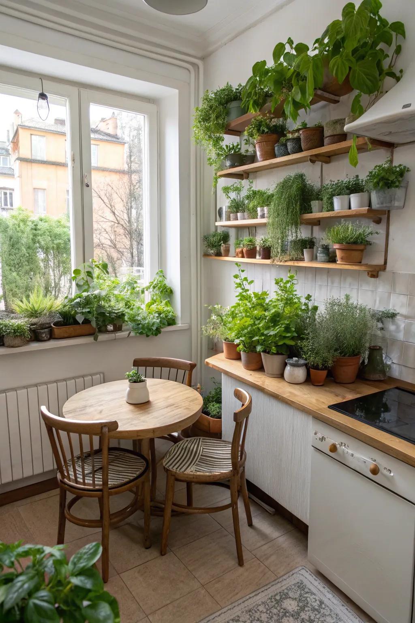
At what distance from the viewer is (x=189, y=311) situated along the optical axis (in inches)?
139

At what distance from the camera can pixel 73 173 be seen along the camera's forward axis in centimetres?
308

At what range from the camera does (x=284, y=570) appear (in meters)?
2.15

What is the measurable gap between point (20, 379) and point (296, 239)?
1919 millimetres

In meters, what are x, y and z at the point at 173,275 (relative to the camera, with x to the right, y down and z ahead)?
(-0.27, -0.29, 3.51)

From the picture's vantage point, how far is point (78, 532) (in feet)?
8.09

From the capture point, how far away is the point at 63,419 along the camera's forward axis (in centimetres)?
194

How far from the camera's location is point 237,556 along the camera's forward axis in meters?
2.25

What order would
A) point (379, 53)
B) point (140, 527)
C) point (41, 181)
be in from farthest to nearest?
1. point (41, 181)
2. point (140, 527)
3. point (379, 53)

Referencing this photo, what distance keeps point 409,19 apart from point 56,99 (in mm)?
2223

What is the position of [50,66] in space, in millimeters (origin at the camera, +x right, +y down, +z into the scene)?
(-1021, -1587, 2812)

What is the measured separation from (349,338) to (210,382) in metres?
1.64

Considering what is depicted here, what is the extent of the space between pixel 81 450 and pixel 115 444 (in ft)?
3.87

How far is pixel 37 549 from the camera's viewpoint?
2.23 ft

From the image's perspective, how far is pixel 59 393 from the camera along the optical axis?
283cm

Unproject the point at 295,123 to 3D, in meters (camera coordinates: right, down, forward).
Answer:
(0.48, -1.02, 2.35)

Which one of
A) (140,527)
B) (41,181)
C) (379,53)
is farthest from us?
(41,181)

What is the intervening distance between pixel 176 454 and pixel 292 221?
57.2 inches

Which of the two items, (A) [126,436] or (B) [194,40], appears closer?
(A) [126,436]

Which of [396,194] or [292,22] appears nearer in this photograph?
[396,194]

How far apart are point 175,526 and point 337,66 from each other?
2533 mm

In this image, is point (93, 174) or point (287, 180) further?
point (93, 174)

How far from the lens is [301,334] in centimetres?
252
